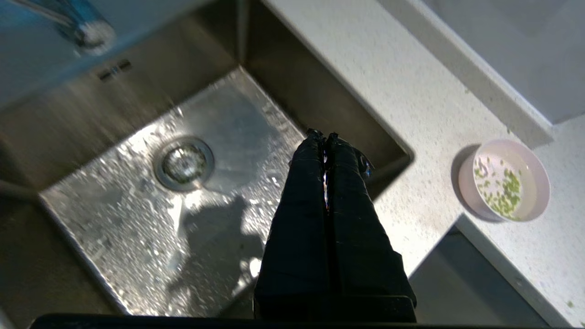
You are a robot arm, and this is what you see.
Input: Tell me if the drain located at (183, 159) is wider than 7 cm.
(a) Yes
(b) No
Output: a
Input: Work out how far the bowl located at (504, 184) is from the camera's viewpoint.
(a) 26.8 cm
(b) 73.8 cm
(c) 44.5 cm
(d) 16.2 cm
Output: c
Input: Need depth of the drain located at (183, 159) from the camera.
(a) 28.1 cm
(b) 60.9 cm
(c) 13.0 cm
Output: b
